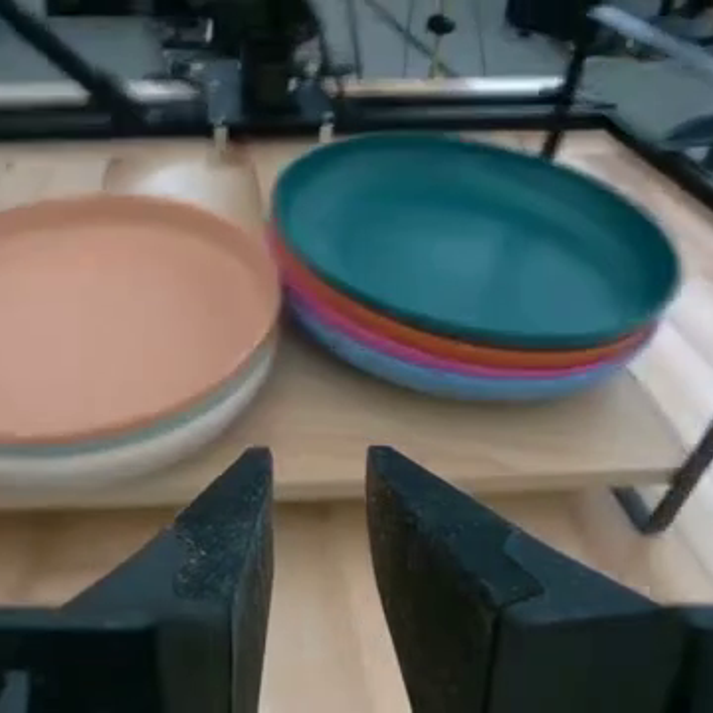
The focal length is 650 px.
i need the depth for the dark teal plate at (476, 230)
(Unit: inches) 14.5 in
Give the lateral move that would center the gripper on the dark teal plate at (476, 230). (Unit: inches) Right: 4.3 in
